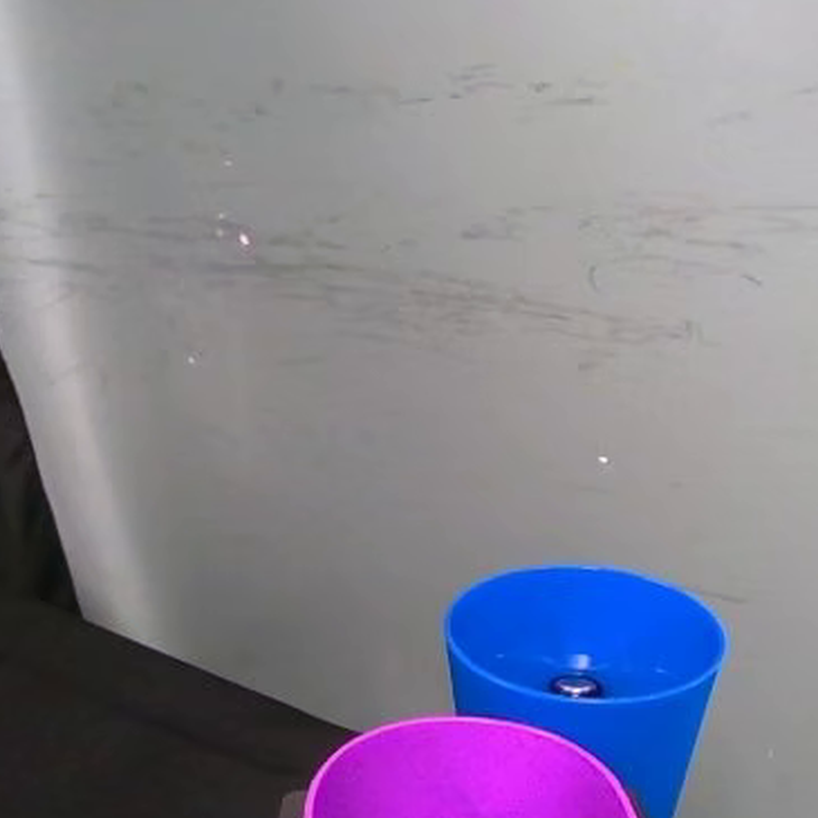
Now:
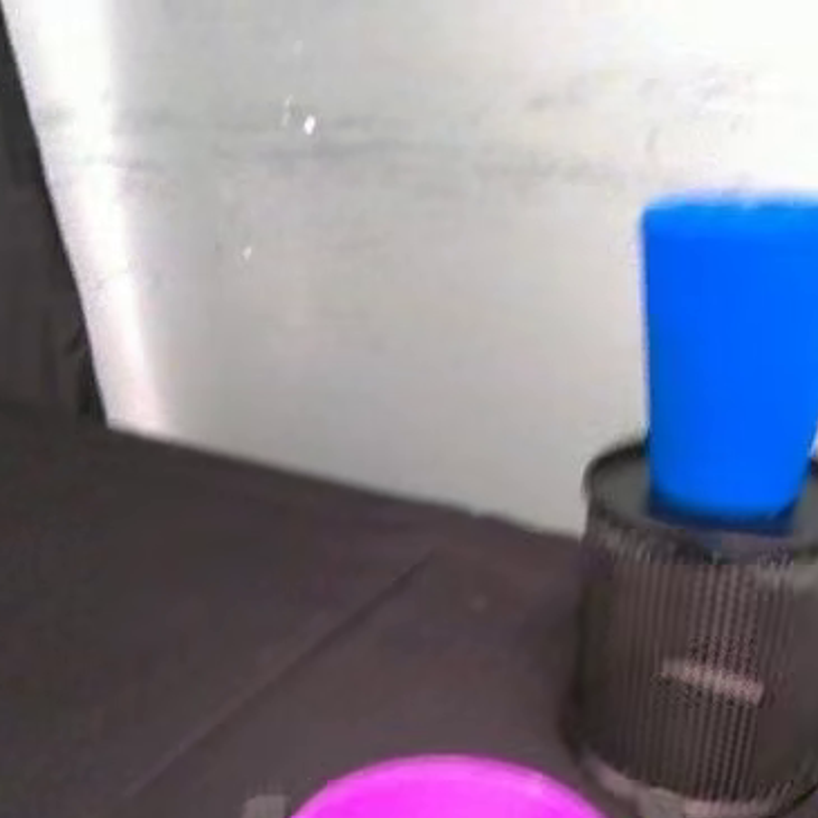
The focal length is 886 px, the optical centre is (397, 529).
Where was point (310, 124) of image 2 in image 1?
[244, 240]
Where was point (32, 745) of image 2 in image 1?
out of view
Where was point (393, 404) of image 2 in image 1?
[342, 522]
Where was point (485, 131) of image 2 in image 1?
[420, 258]
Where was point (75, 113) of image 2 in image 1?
[9, 215]
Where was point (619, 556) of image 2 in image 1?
out of view
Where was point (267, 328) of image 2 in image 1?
[214, 438]
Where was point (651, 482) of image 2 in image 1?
out of view
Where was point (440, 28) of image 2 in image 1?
[370, 151]
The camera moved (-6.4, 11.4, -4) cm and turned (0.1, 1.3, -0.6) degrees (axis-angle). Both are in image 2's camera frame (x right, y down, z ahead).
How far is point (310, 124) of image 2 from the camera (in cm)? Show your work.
Match in image 1: (244, 240)
Lens distortion: small
Without the rotation = (244, 240) rotated by (-0.1, -1.3, 0.6) degrees = (226, 239)
Shift in y = 239 - 124 = 115 px
Pixels from centre = 239 - 529 = -290 px
Depth = (focal length × move down - pixels from centre × move ahead) / shift = (886 × 11.4 - (-290) × (-4)) / 115 = (10100.4 - 1160) / 115 = 8940.4 / 115 = 77.7 cm
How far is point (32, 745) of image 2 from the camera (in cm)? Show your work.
Match in image 1: out of view, so can't triangulate
Estimated depth ≈ 31.9 cm
